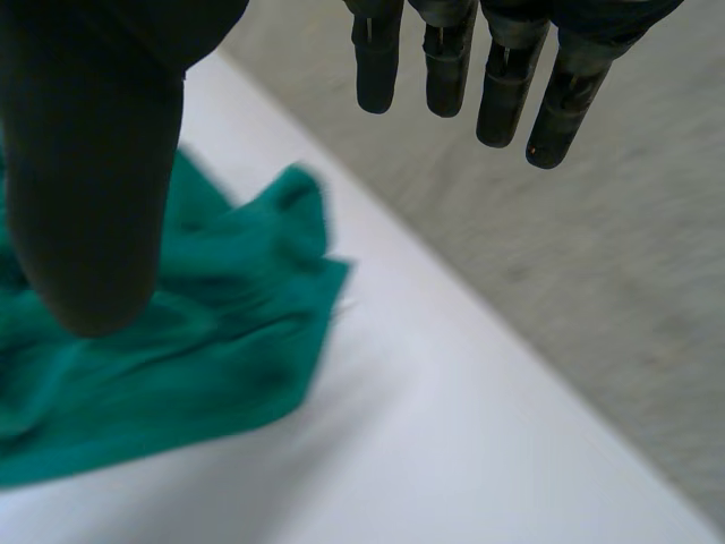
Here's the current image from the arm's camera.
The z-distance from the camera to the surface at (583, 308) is 61.8 centimeters.
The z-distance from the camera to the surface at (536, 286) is 64.6 centimeters.
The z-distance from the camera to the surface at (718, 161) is 51.5 centimeters.
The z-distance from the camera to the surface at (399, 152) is 71.9 centimeters.
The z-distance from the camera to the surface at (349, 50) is 73.4 centimeters.
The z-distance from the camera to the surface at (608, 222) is 58.4 centimeters.
